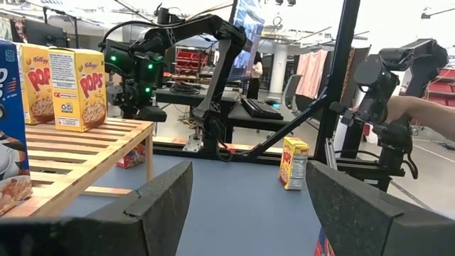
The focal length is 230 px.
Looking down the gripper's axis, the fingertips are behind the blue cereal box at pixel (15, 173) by 55 mm.
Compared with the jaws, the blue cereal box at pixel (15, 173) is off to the left.
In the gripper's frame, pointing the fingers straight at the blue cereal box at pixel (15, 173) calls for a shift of 174 mm left and 35 mm down.
